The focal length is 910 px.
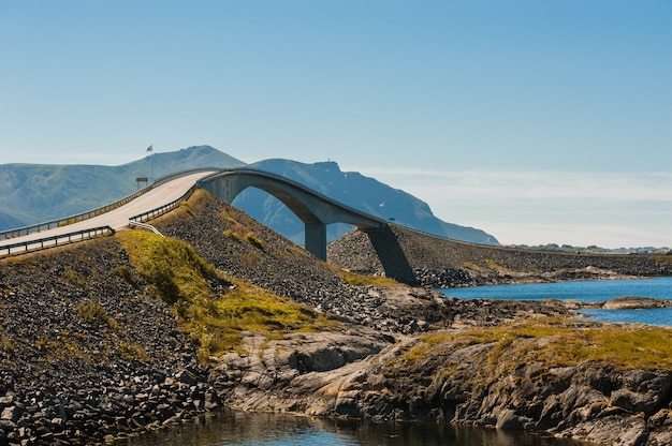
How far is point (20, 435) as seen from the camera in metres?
44.0

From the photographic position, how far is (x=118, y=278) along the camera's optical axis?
73062 mm

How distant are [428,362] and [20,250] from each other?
34.2 m

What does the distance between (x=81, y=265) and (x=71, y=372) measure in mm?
19621

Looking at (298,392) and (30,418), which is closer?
(30,418)

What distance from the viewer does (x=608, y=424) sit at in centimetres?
4628

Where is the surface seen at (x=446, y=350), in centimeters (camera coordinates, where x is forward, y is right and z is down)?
(5638, 680, 786)

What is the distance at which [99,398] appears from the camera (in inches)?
2020

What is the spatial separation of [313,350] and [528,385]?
1807 centimetres

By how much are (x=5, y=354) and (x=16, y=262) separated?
15.2 meters

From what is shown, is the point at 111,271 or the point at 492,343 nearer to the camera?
the point at 492,343

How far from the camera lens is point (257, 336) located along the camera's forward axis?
69.2 m

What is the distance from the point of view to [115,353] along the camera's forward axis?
58.2 metres

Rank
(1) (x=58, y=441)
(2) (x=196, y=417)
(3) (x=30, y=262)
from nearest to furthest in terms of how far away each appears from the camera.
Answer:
(1) (x=58, y=441), (2) (x=196, y=417), (3) (x=30, y=262)

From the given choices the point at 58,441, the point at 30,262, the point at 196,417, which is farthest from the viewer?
the point at 30,262

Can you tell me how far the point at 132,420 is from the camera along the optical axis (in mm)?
50844

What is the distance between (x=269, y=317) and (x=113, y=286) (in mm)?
12935

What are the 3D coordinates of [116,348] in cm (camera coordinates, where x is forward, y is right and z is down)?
(5891, -1417, 814)

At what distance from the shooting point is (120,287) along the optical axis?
71.3 metres

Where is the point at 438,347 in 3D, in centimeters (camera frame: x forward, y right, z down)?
(5691, 639, 780)

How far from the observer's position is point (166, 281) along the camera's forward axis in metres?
76.7

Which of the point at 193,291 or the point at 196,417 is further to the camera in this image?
the point at 193,291

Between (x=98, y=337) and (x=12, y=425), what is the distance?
15285 mm
